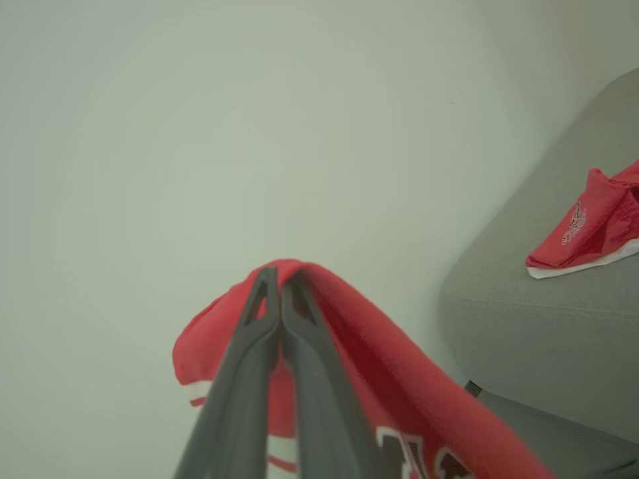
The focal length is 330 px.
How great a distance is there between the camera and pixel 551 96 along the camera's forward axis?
947 millimetres

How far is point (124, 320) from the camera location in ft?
1.450

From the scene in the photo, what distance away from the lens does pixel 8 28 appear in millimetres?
343

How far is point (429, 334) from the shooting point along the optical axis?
72.1cm

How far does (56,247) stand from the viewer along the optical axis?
0.394m

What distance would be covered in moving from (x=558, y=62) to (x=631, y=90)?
7.86 inches

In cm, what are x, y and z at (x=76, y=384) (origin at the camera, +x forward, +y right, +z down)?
(41.2, -33.2, 20.2)

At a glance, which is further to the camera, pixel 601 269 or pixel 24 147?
pixel 601 269

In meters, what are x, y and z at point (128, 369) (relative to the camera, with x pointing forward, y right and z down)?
(0.445, -0.274, 0.189)

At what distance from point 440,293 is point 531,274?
194 millimetres

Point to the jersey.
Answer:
[366, 359]

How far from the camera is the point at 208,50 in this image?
1.582ft

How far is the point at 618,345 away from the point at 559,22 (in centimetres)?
103.1

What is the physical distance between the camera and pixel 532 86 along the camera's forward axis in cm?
90.1

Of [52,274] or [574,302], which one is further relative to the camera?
[574,302]

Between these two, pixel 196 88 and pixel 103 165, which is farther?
pixel 196 88

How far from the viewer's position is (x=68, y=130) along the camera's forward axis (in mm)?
394

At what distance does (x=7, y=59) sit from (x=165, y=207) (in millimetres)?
271
